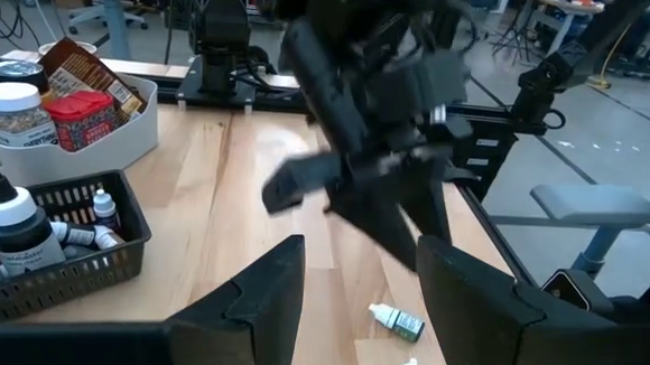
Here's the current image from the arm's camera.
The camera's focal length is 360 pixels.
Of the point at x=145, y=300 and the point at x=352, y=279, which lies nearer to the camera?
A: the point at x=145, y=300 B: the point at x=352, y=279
A
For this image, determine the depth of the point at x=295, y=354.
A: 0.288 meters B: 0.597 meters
A
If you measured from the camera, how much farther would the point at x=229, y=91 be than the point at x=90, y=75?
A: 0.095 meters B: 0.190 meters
B
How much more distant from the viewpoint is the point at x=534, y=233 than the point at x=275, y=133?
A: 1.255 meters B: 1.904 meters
A
